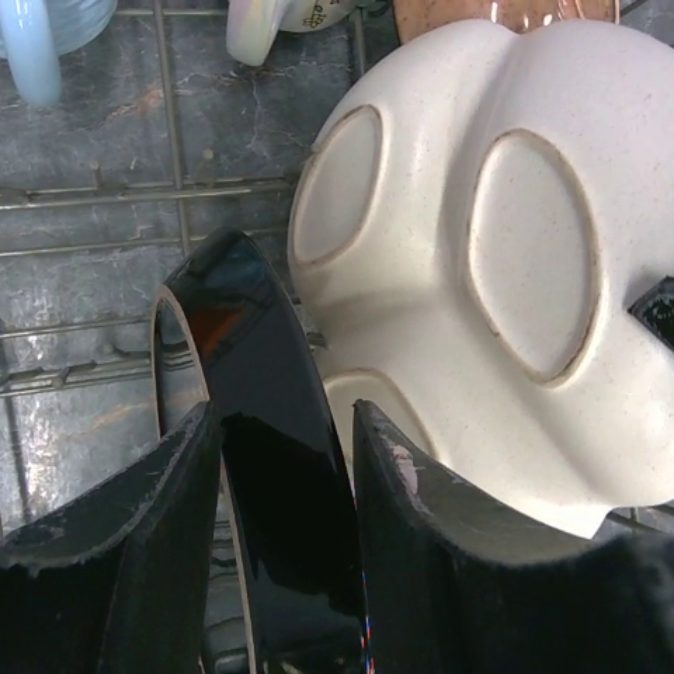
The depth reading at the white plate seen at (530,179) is 7 inches.
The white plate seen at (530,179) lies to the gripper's right.
